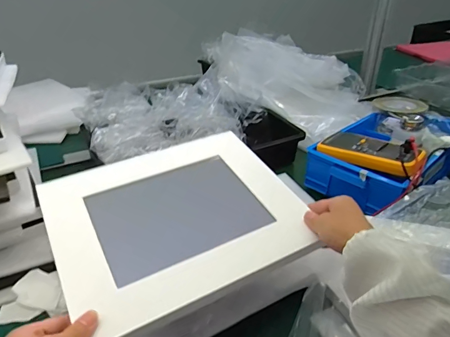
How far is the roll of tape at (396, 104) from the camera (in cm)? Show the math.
Opposite edges: (371, 103), (429, 108)
True size ≈ 13.8 cm
Size in pixels = √((429 − 371)² + (108 − 103)²) = 58 px
Focal length ≈ 370 px
Distance = focal length × true size ÷ size in pixels = 370 × 13.8 ÷ 58 = 88.0 cm
